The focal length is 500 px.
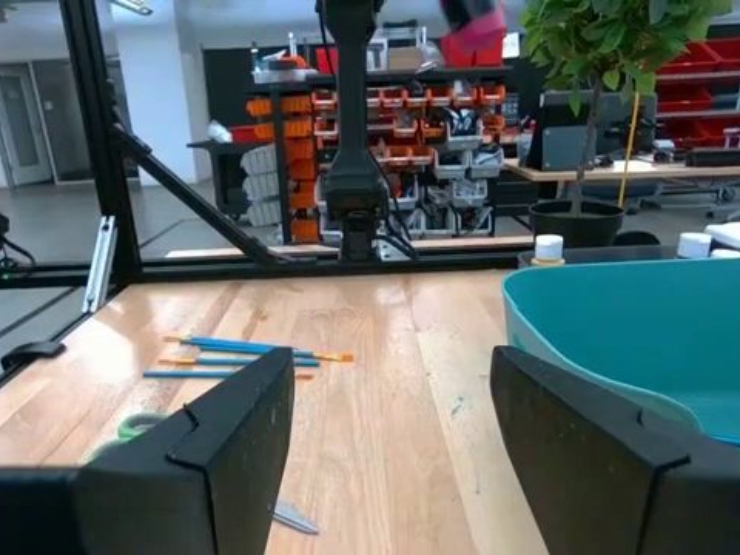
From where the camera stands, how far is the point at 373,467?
354mm

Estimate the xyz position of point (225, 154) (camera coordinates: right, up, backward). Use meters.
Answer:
(-0.997, 0.842, -3.395)

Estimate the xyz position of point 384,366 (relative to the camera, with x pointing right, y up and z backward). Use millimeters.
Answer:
(13, -87, -491)

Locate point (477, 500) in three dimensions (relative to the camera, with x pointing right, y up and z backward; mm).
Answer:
(68, -144, -325)

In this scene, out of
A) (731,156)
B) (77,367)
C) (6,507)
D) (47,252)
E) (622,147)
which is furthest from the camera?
(47,252)

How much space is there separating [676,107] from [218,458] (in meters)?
4.382

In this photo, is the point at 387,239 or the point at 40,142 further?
the point at 40,142

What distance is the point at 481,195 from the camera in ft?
7.698

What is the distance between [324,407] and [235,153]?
320.0 cm

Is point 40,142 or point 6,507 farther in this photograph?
point 40,142

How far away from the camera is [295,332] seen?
56.7 cm

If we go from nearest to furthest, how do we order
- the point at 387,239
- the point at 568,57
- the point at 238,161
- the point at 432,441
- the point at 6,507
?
the point at 6,507, the point at 432,441, the point at 568,57, the point at 387,239, the point at 238,161

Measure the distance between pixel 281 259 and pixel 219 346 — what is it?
24.8 centimetres

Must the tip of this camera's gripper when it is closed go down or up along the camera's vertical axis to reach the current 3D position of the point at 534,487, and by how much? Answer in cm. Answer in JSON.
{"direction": "down", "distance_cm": 1.8}

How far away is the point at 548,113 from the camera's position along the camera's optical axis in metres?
2.226

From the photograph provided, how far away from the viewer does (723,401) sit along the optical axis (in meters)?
0.399

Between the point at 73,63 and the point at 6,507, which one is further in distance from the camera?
the point at 73,63

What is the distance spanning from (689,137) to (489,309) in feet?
12.810

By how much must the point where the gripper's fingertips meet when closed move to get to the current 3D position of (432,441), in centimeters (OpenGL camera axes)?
(4.2, -10.5, -27.1)

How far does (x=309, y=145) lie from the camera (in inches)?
102.17

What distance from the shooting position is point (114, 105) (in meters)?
0.672

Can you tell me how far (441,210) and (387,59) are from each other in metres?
0.722

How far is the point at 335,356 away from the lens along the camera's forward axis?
0.509m

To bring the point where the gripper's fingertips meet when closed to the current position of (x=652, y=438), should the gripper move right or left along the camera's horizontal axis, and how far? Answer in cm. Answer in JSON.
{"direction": "right", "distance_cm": 3.3}

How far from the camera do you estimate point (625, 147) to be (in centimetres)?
255.2

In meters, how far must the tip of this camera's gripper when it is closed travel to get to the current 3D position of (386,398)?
0.337

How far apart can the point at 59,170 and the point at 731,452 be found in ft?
19.183
